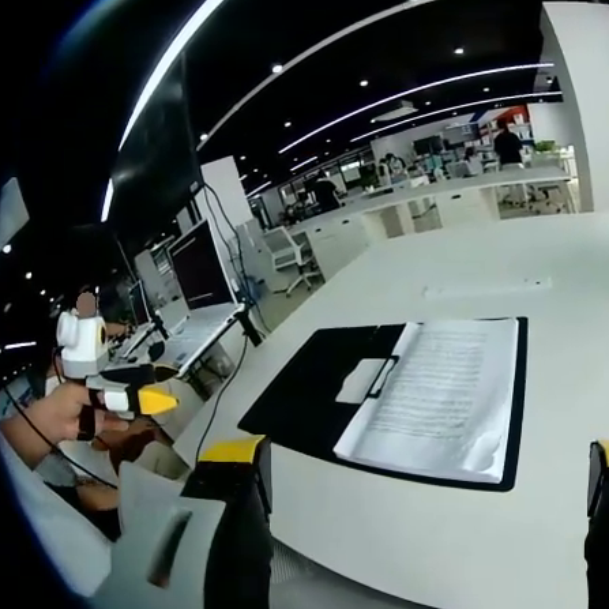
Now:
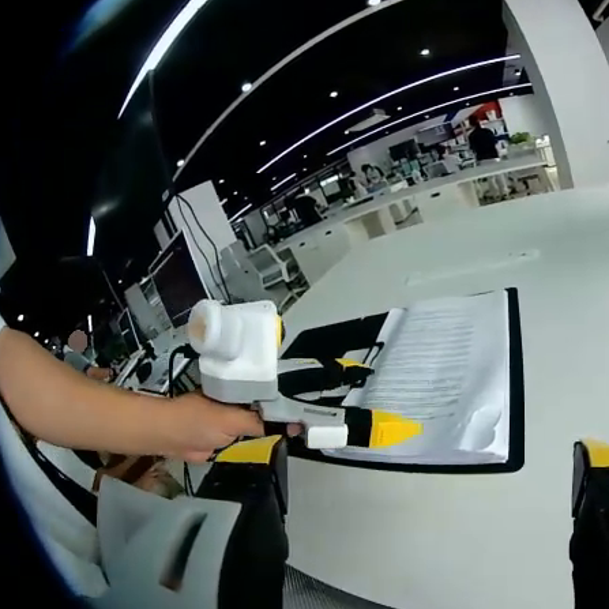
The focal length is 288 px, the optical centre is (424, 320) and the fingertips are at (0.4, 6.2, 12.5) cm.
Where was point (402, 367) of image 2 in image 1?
[415, 384]
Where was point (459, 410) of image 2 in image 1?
[465, 434]
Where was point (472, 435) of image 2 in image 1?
[474, 458]
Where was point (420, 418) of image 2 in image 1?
[429, 436]
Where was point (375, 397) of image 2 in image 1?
[389, 410]
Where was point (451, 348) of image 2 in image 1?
[462, 372]
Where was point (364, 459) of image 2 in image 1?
[375, 466]
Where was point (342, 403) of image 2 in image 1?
[357, 412]
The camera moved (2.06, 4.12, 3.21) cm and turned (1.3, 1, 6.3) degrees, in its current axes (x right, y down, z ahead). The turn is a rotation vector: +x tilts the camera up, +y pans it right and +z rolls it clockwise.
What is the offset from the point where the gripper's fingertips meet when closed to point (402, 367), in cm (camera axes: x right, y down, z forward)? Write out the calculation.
Match in image 1: (415, 384)
Lens distortion: small
Corrected for the turn = (415, 384) rotated by (-1.3, -1, -6.3) degrees = (417, 392)
Parallax in y = 392 - 367 = 25 px
Pixels from centre = 392 - 320 = 72 px
Depth = (focal length × move down - pixels from centre × move ahead) / parallax = (288 × 4.12 - 72 × 3.21) / 25 = (1186.56 - 231.12) / 25 = 955.44 / 25 = 38.2 cm
Right of the camera = (x - centre x) × depth / focal length = (402 - 424) × 38.2 / 288 = -2.9 cm
Down from the camera = (y - centre y) × depth / focal length = (367 - 320) × 38.2 / 288 = 6.2 cm
Offset = (right, down, depth) - fingertips = (-2.9, 6.2, 38.2) - (0.4, 6.2, 12.5) = (-3.3, 0.0, 25.7) cm
Is that point where the fingertips would close? no
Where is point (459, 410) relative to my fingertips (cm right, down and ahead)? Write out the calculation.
Match in image 1: (465, 434)
Lens distortion: too large to triangulate
Depth by eye ≈ 28.2 cm
Right of the camera ≈ 3.6 cm
Down from the camera ≈ 9.1 cm
Offset = (right, down, depth) - fingertips = (3.6, 9.1, 28.2) - (0.4, 6.2, 12.5) = (3.2, 2.9, 15.7) cm
Is that point where the fingertips would close? no
